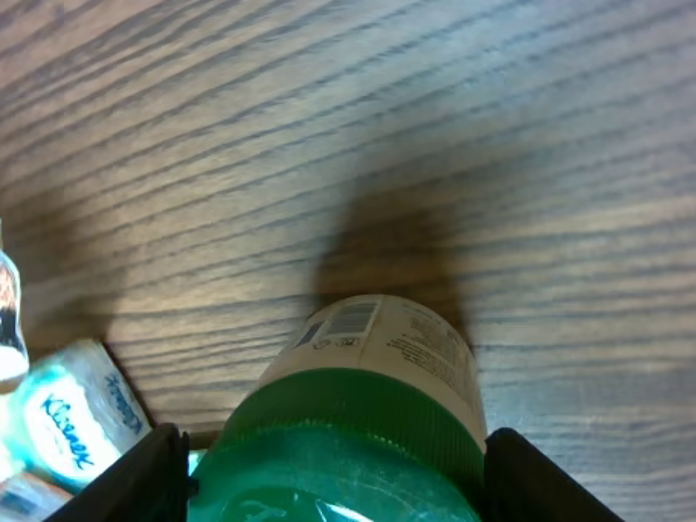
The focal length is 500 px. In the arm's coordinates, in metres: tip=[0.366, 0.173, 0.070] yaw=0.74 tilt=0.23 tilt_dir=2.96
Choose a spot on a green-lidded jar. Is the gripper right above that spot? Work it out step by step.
Green-lidded jar: at (342, 466)
Where the gripper would land: (351, 454)
Gap right in the picture ≈ 0.001 m
Gap up in the picture ≈ 0.007 m (measured parallel to the ground, though from here the point appears below the landing spot)
Picture right, in the arm's axes = (cos(yaw), sin(yaw)) = (cos(0.74), sin(0.74)) = (0.738, 0.674)
Picture up, in the arm's axes = (-sin(yaw), cos(yaw)) = (-0.674, 0.738)
Move = gap right · picture right + gap up · picture up = 0.001 · (0.738, 0.674) + 0.007 · (-0.674, 0.738) = (-0.004, 0.006) m
New position = tip + move = (0.366, 0.173) + (-0.004, 0.006) = (0.362, 0.179) m
Length of the move = √((-0.004)² + 0.006²) = 0.007 m
Lined up (within 0.02 m)? 0.007 < 0.02, so yes
